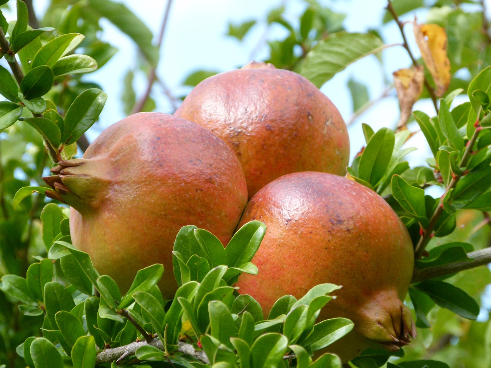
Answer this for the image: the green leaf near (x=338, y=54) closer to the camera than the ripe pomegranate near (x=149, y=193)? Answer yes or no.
no

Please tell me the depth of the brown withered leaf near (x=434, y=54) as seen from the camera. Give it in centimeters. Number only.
47.9

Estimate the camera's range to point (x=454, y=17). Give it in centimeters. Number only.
63.2

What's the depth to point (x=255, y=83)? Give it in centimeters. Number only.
37.9

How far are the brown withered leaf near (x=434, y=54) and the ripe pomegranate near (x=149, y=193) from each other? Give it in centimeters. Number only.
22.8

